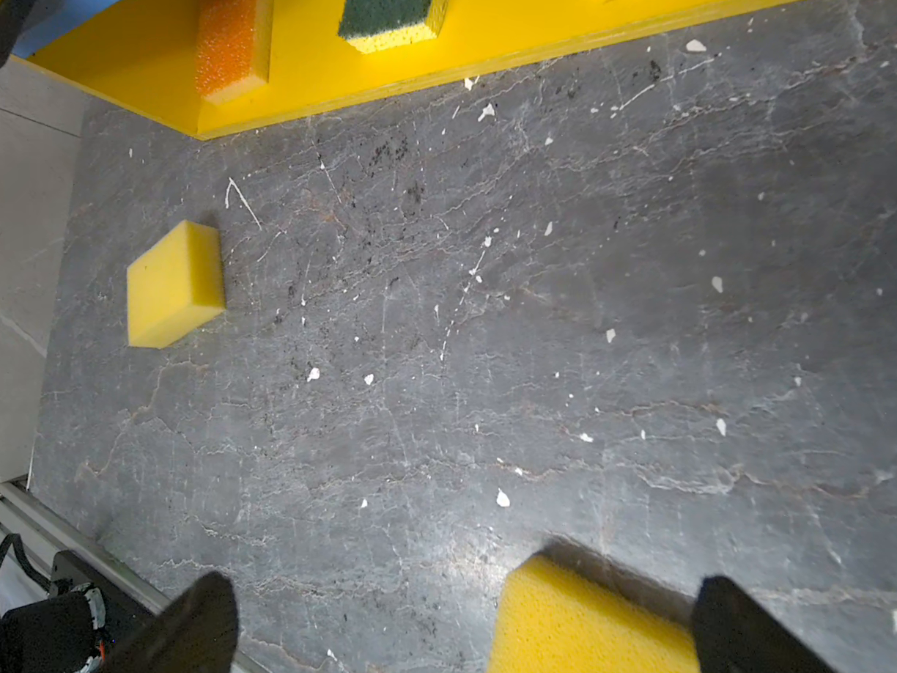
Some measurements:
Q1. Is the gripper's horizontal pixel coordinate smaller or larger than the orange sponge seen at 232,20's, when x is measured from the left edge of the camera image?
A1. larger

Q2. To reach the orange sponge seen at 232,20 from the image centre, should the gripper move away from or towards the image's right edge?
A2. away from

